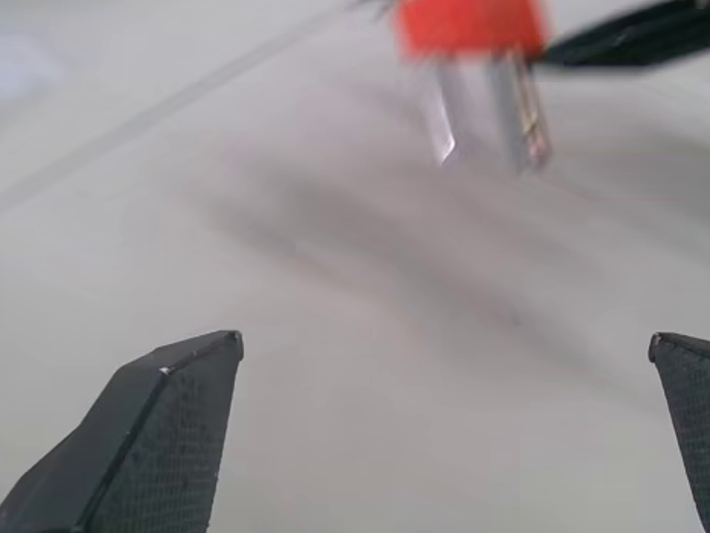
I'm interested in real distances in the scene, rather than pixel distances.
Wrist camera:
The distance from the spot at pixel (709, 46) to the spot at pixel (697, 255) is 0.08 metres.
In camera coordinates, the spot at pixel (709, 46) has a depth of 0.19 metres.
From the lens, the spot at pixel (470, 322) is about 0.20 metres away.
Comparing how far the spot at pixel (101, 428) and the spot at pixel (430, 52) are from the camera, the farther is the spot at pixel (430, 52).
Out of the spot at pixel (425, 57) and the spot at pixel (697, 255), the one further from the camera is the spot at pixel (697, 255).
